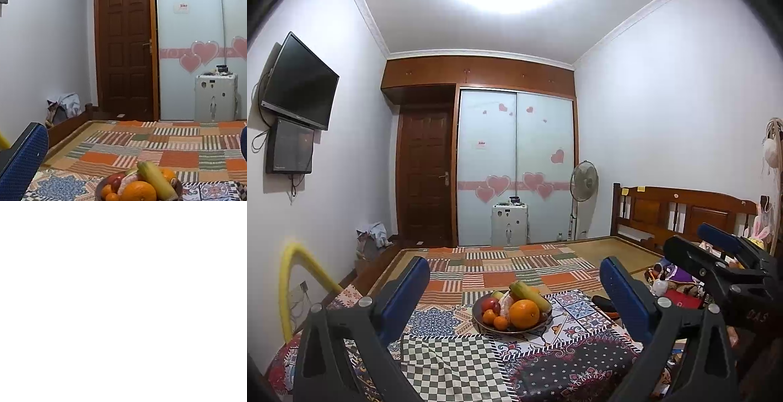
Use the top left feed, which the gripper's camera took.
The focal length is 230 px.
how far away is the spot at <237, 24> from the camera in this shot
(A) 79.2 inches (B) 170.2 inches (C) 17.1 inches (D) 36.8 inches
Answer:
(A)
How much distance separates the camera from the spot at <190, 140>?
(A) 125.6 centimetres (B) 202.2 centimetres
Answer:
(A)
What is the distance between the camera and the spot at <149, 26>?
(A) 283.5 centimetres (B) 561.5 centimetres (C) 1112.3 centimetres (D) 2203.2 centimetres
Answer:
(A)
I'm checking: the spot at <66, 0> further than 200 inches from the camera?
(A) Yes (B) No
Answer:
(B)
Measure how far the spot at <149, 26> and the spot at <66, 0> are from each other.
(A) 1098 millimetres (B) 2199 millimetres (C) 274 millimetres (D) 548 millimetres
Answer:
(A)
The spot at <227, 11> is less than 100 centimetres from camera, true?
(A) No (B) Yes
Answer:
(A)
